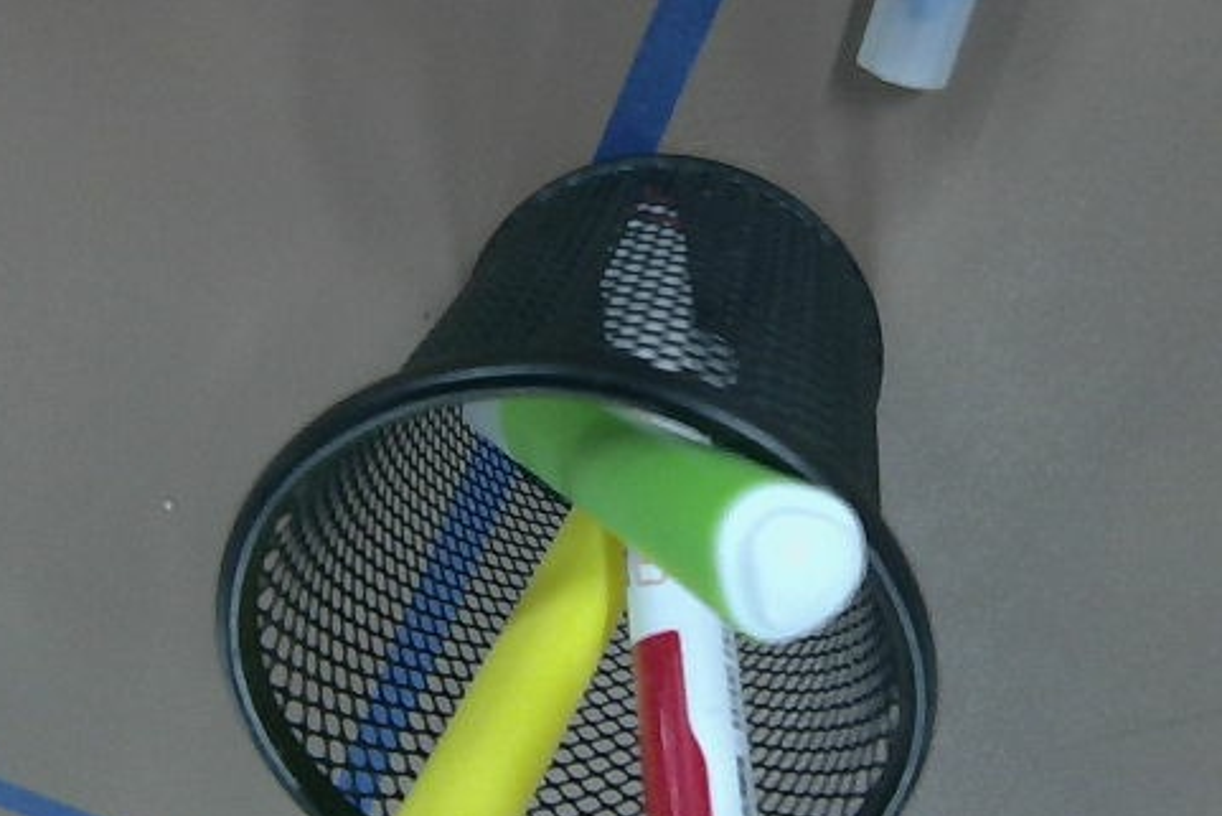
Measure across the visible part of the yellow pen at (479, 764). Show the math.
True size ≈ 1.3 cm
Edges: (439, 741), (532, 795)
Size in the image = √((532 - 439)² + (795 - 741)²) = 108 px
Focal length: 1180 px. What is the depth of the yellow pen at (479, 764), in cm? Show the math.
Depth = focal length × true size / size in the image = 1180 × 1.3 / 108 = 14.2 cm
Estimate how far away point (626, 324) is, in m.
0.145
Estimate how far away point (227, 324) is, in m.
0.237
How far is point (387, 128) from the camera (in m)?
0.216
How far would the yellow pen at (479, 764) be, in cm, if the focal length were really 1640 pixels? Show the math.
Depth = focal length × true size / size in the image = 1640 × 1.3 / 108 = 19.7 cm
